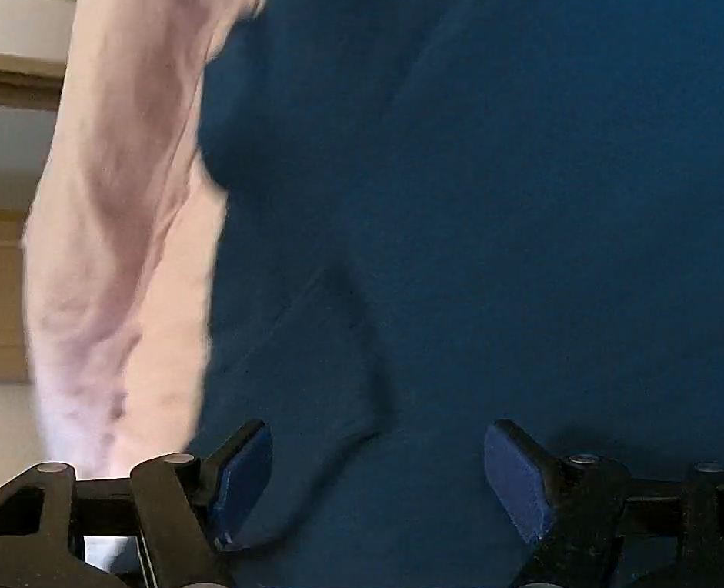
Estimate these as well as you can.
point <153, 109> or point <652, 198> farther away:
Point <153, 109>.
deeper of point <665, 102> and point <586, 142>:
Point <586, 142>.
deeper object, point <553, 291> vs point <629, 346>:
Point <553, 291>.
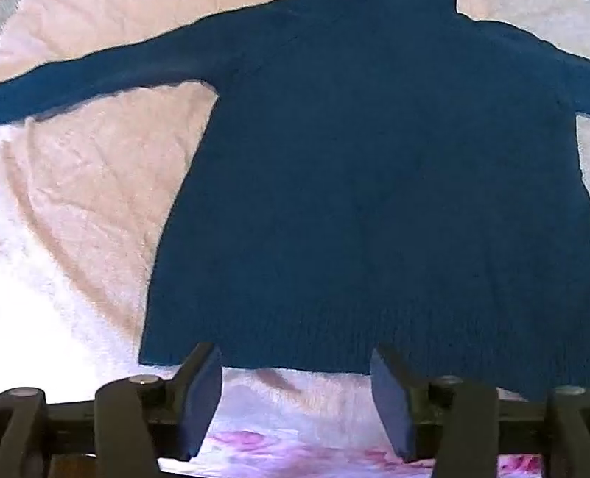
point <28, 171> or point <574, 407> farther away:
Point <28, 171>.
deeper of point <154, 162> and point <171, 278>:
Point <154, 162>.
